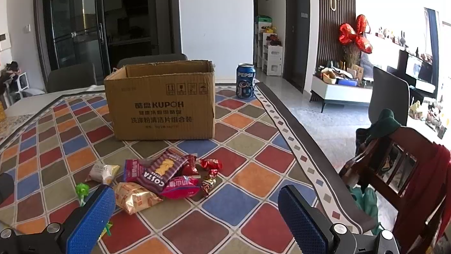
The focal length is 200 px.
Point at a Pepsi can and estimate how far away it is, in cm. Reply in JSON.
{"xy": [246, 72], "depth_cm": 59.3}
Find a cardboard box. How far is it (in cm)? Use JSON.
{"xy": [166, 100], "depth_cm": 38.7}
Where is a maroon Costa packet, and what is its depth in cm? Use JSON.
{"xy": [167, 164], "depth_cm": 32.1}
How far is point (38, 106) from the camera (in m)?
0.74
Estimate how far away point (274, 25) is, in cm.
343.8
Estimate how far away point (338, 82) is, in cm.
188.5
